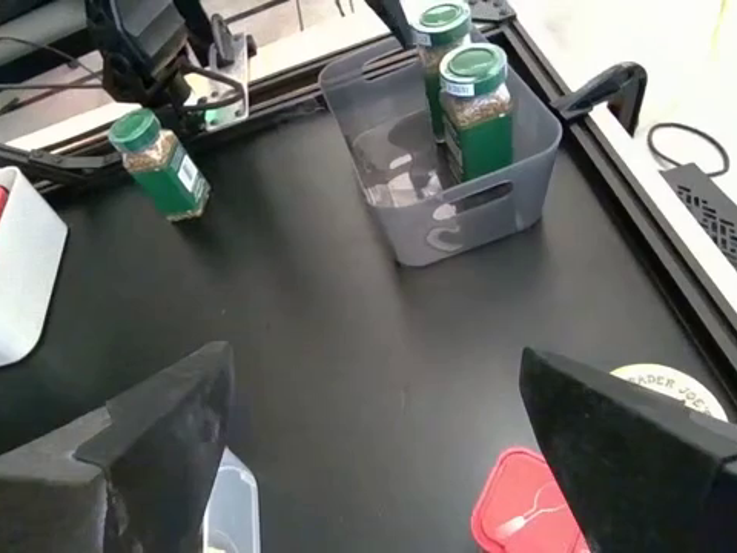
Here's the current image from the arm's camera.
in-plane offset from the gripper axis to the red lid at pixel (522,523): Right by 7 centimeters; down by 11 centimeters.
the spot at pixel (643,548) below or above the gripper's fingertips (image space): Below.
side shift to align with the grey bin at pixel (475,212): Right by 9 centimeters.
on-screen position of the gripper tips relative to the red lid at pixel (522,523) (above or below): Above.
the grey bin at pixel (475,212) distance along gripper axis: 25 centimeters.
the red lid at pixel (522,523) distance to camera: 21 centimeters.
